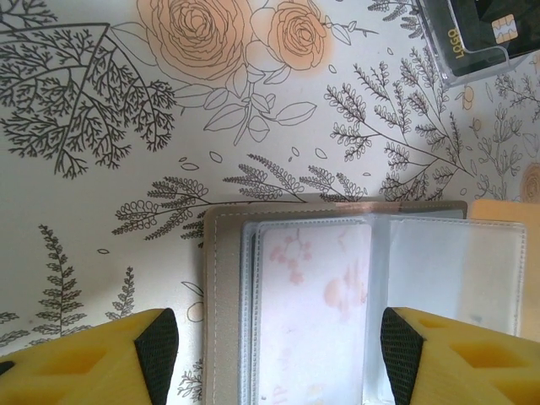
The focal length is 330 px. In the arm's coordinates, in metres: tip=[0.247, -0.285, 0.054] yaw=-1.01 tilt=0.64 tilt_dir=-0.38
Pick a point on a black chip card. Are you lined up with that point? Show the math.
Black chip card: at (472, 29)
Spot straight below the gripper: (236, 291)
Gap right in the picture ≈ 0.123 m
Gap up in the picture ≈ 0.112 m
Picture right, in the arm's axes = (cos(yaw), sin(yaw)) = (cos(-1.01), sin(-1.01)) = (0.532, -0.847)
Picture up, in the arm's axes = (-sin(yaw), cos(yaw)) = (0.847, 0.532)
Move = gap right × picture right + gap up × picture up = 0.123 × (0.532, -0.847) + 0.112 × (0.847, 0.532) = (0.160, -0.045) m
Goal = tip + move = (0.247, -0.285) + (0.160, -0.045) = (0.407, -0.330) m
Distance to move = √(0.160² + (-0.045)²) = 0.166 m
Lined up (within 0.02 m)? 0.166 ≥ 0.02, so no
